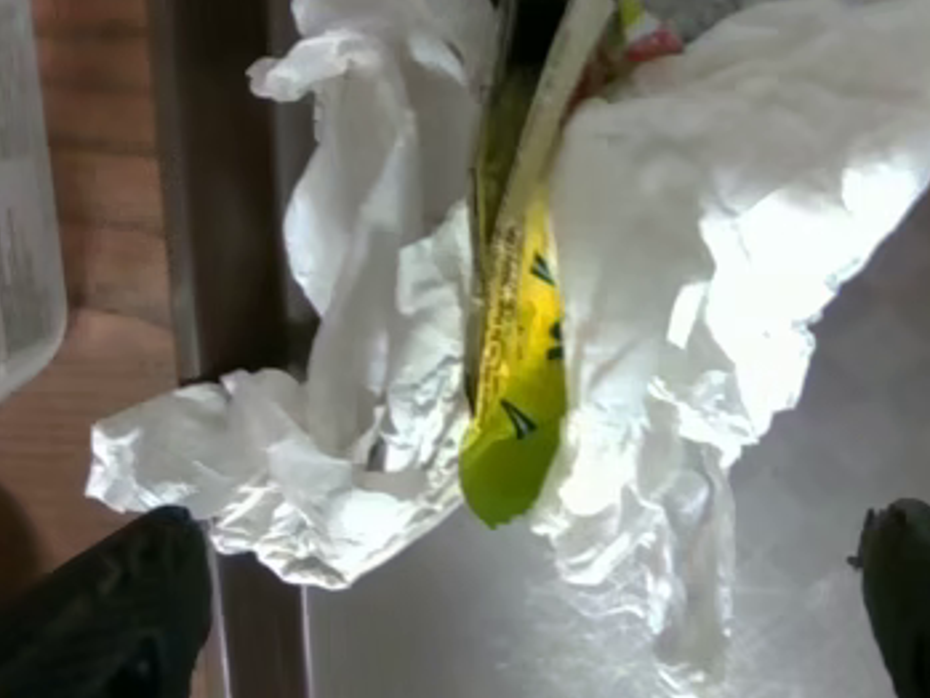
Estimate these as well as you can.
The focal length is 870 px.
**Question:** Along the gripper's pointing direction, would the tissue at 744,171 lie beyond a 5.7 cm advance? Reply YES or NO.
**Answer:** NO

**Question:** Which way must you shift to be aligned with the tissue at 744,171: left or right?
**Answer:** right

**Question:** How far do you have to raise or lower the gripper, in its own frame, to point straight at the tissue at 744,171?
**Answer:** up: 3.4 cm

